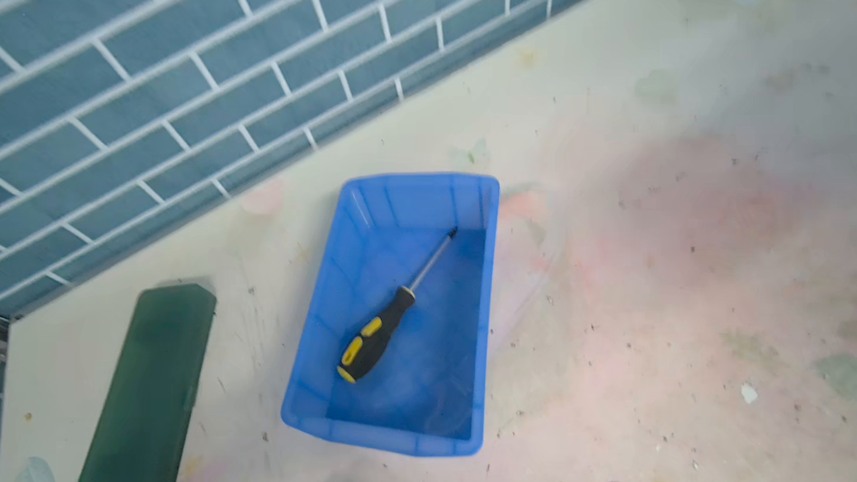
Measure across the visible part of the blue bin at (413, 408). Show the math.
Actual span ≈ 19.9 cm
Opposite edges: (380, 448), (398, 174)
Span in pixels = √((398 − 380)² + (448 − 174)²) = 275 px
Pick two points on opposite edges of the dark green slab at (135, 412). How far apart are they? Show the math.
Actual span ≈ 7.6 cm
Opposite edges: (105, 402), (187, 429)
Span in pixels = √((187 − 105)² + (429 − 402)²) = 86 px
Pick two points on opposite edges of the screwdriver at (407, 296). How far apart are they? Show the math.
Actual span ≈ 15.3 cm
Opposite edges: (344, 378), (455, 235)
Span in pixels = √((455 − 344)² + (378 − 235)²) = 181 px
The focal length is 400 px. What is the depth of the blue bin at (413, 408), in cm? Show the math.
Depth = focal length × actual span / span in pixels = 400 × 19.9 / 275 = 28.9 cm
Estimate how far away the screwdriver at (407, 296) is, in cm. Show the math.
Depth = focal length × actual span / span in pixels = 400 × 15.3 / 181 = 33.8 cm
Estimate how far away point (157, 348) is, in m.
0.355
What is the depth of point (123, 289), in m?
0.431
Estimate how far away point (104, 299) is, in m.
0.431
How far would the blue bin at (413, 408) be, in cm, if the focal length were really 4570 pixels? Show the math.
Depth = focal length × actual span / span in pixels = 4570 × 19.9 / 275 = 330.7 cm
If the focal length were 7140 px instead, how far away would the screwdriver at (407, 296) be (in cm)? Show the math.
Depth = focal length × actual span / span in pixels = 7140 × 15.3 / 181 = 603.5 cm
